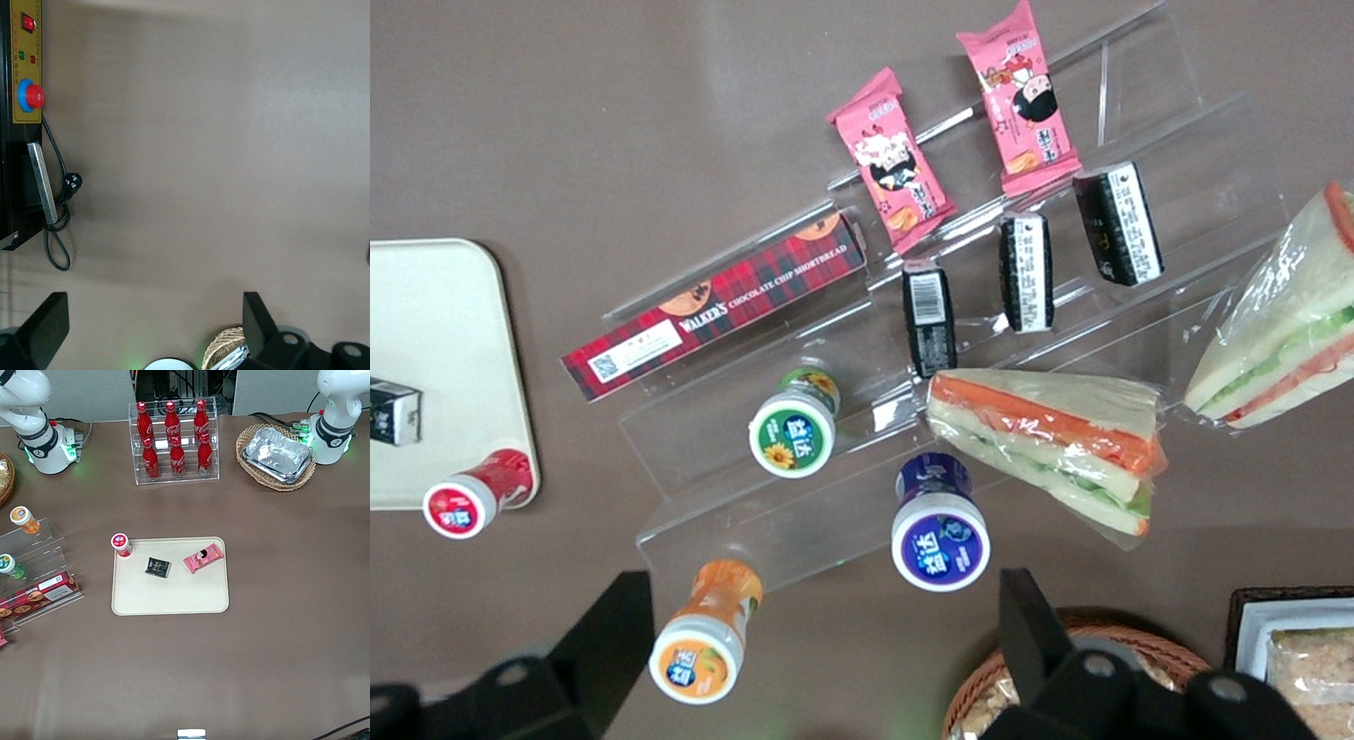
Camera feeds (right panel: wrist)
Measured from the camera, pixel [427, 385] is 0.572 m away.
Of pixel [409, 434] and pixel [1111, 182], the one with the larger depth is pixel [409, 434].
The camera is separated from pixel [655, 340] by 0.434 m.
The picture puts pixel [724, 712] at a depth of 0.657 m.
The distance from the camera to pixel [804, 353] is 0.524 m.
